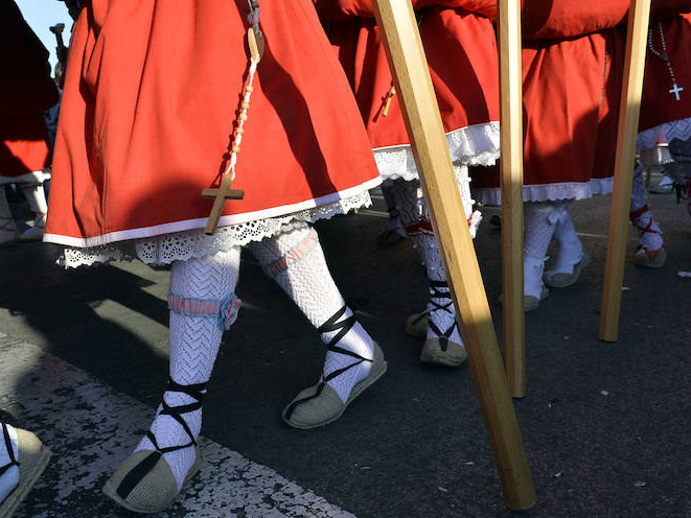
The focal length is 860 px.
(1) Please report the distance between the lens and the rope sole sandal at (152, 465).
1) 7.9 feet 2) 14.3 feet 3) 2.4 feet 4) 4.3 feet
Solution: 4) 4.3 feet
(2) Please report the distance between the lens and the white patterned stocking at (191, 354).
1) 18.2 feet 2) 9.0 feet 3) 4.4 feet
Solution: 3) 4.4 feet
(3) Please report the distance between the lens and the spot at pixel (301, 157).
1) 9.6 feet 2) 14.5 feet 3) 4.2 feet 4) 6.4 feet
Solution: 3) 4.2 feet
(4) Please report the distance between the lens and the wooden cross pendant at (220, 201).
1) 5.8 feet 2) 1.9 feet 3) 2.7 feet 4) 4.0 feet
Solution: 4) 4.0 feet
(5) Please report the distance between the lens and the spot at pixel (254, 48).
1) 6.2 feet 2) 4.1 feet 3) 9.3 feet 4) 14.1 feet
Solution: 2) 4.1 feet
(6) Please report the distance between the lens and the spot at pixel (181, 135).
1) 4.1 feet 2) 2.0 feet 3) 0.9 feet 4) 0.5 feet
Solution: 1) 4.1 feet
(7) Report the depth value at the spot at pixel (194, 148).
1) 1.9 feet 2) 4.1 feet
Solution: 2) 4.1 feet
